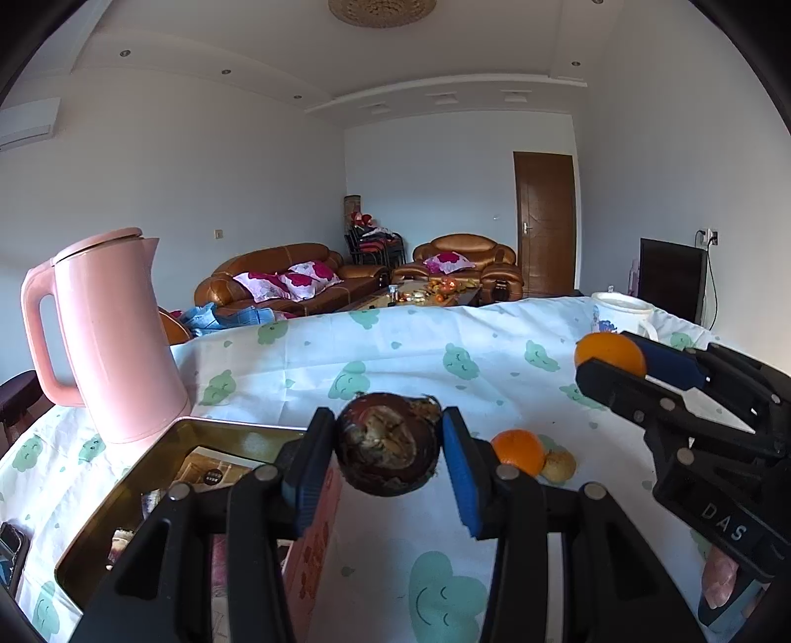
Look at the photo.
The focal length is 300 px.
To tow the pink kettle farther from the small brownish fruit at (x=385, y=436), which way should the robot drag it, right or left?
Left.
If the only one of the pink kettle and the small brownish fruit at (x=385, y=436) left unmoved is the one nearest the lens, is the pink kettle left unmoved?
No.
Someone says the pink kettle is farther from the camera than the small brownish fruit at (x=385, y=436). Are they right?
Yes.
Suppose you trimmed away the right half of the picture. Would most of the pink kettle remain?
Yes.
